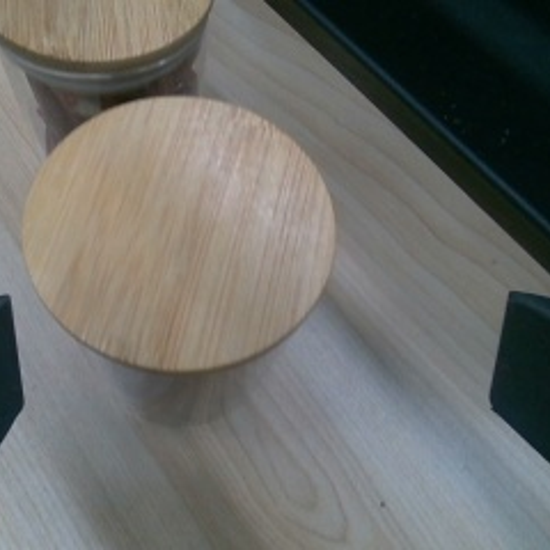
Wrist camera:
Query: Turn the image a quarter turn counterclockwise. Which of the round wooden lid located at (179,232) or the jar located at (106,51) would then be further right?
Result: The round wooden lid.
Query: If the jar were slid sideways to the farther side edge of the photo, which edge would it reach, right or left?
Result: Right.
